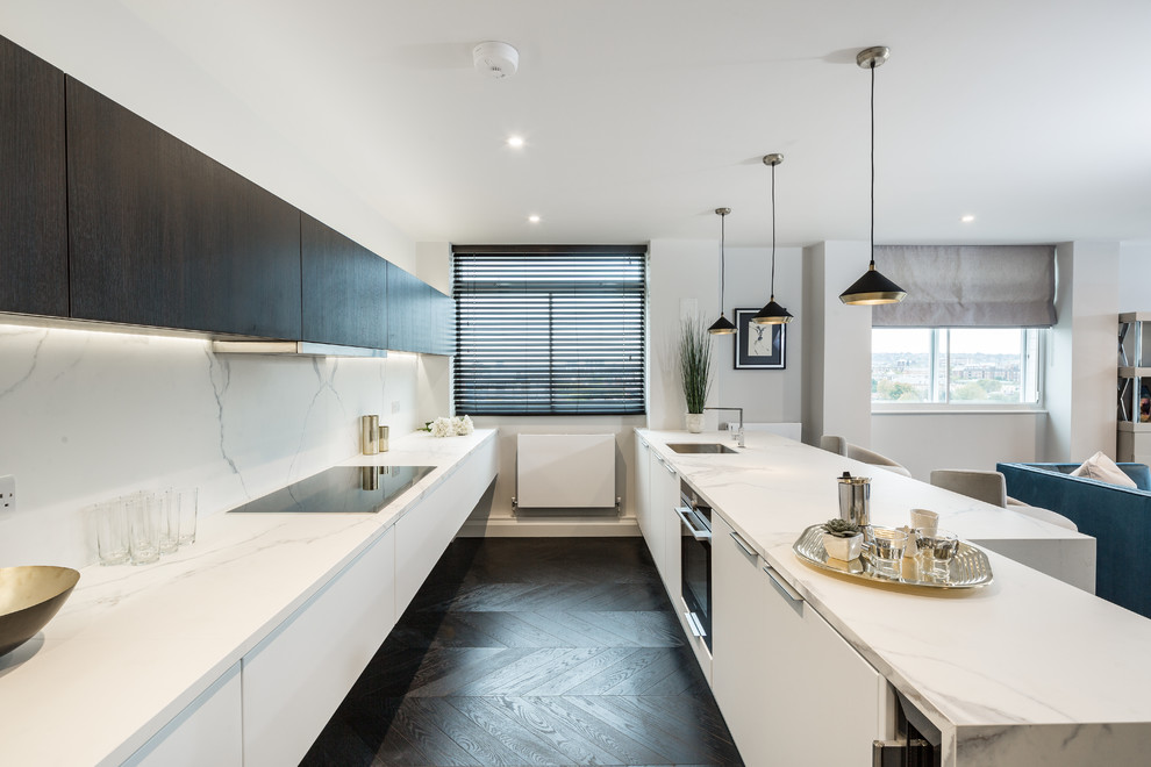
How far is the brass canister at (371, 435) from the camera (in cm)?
327.3
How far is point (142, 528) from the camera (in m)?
1.495
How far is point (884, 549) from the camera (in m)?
1.312
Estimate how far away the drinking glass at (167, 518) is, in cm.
156.2
